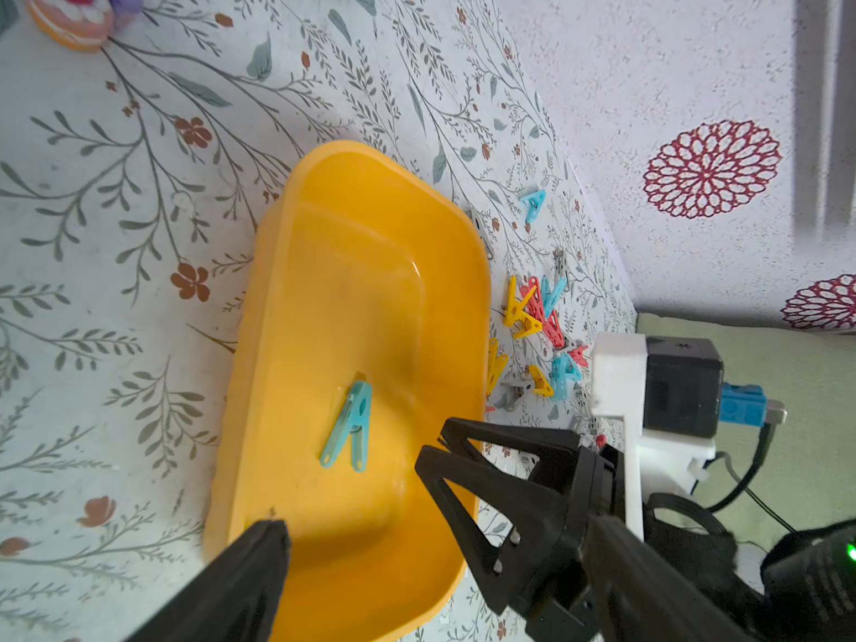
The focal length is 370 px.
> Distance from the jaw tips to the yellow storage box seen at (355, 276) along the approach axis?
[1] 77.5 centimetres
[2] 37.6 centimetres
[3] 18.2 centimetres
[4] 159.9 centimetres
3
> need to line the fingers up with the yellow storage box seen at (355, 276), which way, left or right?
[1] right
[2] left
2
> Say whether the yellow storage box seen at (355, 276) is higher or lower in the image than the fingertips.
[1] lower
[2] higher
2
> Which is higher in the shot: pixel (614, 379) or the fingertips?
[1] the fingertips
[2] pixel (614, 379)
2
